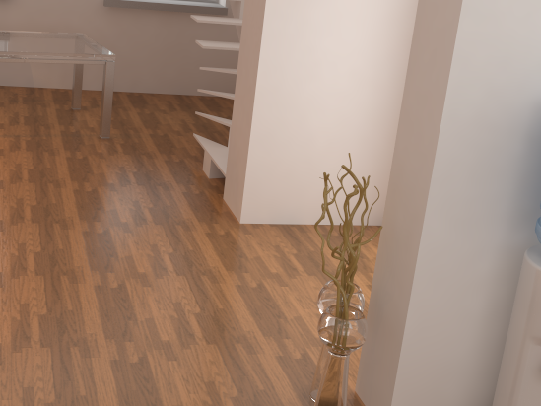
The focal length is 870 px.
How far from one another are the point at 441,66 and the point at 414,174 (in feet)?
1.51

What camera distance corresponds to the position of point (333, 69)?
19.0 feet

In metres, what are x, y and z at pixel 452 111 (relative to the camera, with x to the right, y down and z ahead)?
(0.69, -0.35, 3.34)

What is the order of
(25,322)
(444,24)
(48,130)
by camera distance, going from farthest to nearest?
(48,130), (25,322), (444,24)

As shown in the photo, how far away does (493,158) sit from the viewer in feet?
11.4

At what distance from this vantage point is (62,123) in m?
7.87

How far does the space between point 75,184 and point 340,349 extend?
10.9 feet

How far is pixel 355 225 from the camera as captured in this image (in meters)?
6.23

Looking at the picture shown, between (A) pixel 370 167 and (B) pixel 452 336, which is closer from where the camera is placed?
(B) pixel 452 336

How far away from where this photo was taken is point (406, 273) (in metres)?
3.61

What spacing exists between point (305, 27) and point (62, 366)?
2.78 m

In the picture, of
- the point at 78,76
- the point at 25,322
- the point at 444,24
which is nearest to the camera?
the point at 444,24

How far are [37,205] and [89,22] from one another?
3797mm

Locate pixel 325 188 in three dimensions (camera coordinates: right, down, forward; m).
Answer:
(0.22, -0.06, 3.47)

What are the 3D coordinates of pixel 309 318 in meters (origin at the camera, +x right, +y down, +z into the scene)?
(0.21, 0.61, 4.73)

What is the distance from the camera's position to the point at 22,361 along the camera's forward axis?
3937 mm

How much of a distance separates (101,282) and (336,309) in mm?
1752

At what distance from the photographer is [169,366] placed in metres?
4.07

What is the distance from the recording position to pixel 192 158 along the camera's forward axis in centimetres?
732

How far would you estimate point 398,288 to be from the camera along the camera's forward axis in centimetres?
367

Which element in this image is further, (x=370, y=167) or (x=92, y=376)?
(x=370, y=167)

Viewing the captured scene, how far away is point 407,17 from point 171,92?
4.27m

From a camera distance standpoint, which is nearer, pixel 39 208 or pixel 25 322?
pixel 25 322
